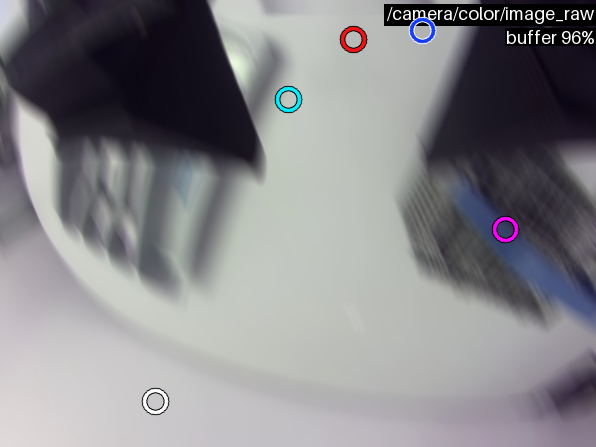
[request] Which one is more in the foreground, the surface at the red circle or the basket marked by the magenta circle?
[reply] The basket marked by the magenta circle.
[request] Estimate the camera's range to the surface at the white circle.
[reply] Approx. 44.3 centimetres.
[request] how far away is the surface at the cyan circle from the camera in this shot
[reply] Approx. 28.9 centimetres.
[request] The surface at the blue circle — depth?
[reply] Approx. 22.6 centimetres.
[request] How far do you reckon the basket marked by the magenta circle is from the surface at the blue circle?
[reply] Approx. 23.3 centimetres.
